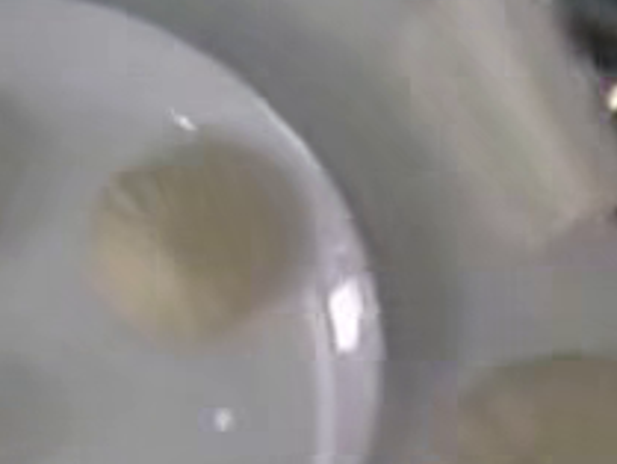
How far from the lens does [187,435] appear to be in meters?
0.500

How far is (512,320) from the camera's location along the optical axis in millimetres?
509

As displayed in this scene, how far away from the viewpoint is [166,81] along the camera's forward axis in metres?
0.469

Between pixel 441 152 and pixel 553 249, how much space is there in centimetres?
7.8

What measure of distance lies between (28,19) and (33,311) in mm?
129

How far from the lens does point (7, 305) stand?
19.33 inches

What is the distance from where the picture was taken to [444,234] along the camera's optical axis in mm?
503

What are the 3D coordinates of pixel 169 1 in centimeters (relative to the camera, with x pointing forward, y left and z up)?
(48.6, 5.8, 10.2)

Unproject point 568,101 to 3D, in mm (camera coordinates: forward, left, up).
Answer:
(290, -78, 40)

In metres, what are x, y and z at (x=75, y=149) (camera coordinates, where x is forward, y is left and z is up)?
(0.484, 0.100, 0.035)

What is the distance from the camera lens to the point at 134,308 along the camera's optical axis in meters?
0.469

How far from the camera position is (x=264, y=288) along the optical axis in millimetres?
484

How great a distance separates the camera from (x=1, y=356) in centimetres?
49.3

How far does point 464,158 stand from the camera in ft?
0.992

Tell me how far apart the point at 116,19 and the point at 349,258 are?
0.462 feet

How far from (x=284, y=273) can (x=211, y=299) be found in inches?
1.66

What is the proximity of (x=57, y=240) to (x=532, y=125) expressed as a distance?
26.5 cm

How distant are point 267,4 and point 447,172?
115 millimetres
